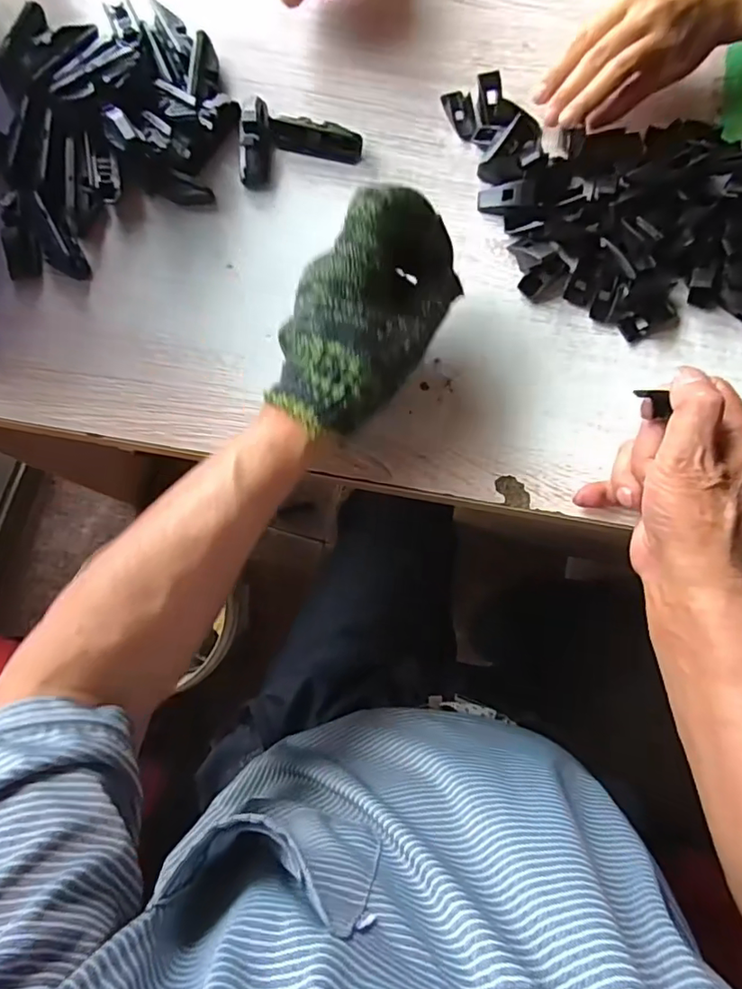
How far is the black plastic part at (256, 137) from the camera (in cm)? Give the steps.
Endpoints: (256, 96), (255, 191)
True span ~ 7.3 cm
Span in pixels = sqrt((256 - 255)**2 + (191 - 96)**2) = 95 px
Focal length ~ 540 px
Distance from the camera = focal length * true span / span in pixels = 540 * 7.3 / 95 = 41.5 cm
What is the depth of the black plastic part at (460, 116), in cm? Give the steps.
Endpoints: (455, 91), (468, 142)
True span ~ 4.2 cm
Span in pixels = sqrt((468 - 455)**2 + (142 - 91)**2) = 53 px
Distance from the camera = focal length * true span / span in pixels = 540 * 4.2 / 53 = 42.8 cm
